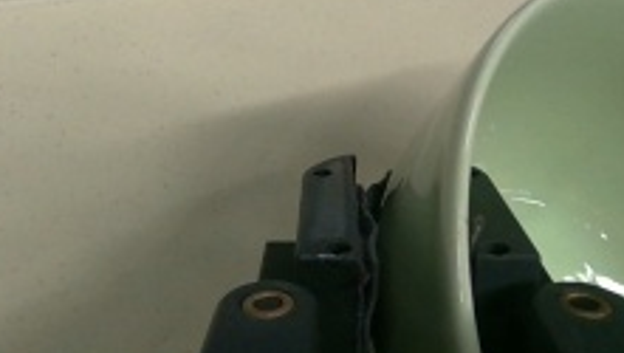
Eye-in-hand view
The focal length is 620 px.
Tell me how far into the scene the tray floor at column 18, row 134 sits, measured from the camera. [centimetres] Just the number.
13.0
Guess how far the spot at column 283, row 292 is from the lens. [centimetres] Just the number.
7.5
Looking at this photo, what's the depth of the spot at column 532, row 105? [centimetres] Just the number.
15.6
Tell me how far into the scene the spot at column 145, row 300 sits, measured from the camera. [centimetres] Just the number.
12.5
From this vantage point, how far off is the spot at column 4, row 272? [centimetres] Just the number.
11.8
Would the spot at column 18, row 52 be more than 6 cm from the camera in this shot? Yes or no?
yes
